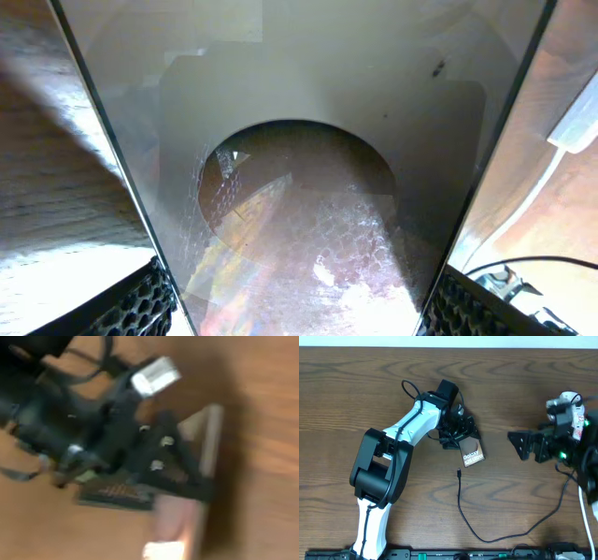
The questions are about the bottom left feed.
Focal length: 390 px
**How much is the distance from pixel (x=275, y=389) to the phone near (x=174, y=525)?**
about 17.1 centimeters

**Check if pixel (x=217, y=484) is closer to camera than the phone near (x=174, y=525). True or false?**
false

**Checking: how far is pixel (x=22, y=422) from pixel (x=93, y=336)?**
about 29.3 centimeters

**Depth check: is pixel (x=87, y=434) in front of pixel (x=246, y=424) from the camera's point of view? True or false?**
true

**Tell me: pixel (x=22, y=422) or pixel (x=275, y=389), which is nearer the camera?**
pixel (x=22, y=422)

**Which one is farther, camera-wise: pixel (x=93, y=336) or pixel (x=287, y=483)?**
pixel (x=93, y=336)

